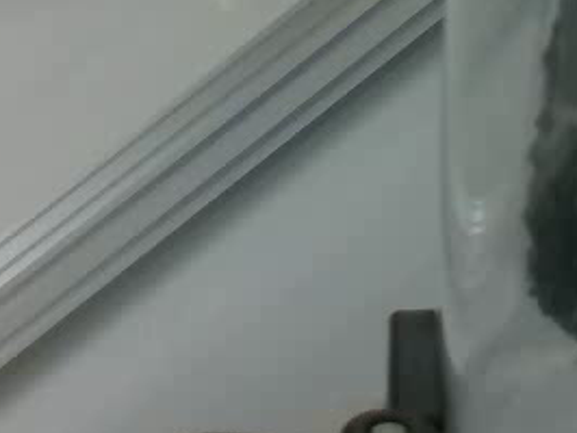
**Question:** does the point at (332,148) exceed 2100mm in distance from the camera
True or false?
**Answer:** False.

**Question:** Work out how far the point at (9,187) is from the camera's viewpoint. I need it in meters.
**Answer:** The distance from the camera to the point at (9,187) is 1.024m.

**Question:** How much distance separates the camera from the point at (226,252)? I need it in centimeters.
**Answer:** The estimated depth of the point at (226,252) from the camera is 90.6cm.

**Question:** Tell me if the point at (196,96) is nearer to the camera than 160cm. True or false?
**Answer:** True.

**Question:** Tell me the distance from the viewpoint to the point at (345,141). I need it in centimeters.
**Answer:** From where the picture was taken, the point at (345,141) is about 92.0cm away.

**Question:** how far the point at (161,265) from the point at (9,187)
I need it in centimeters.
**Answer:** The Euclidean distance from the point at (161,265) to the point at (9,187) measures 17.1cm.

